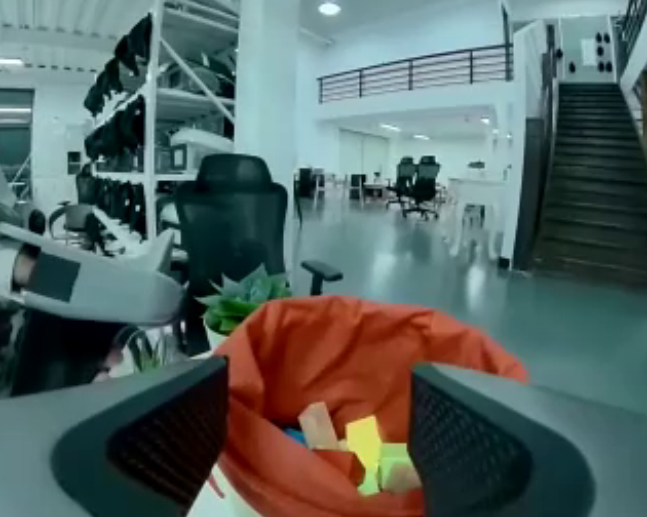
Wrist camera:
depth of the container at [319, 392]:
0.3 m.
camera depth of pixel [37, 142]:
3.7 m.
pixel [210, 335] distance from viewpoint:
0.4 m.
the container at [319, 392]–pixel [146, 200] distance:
1.4 m.
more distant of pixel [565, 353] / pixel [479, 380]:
Pixel [565, 353].
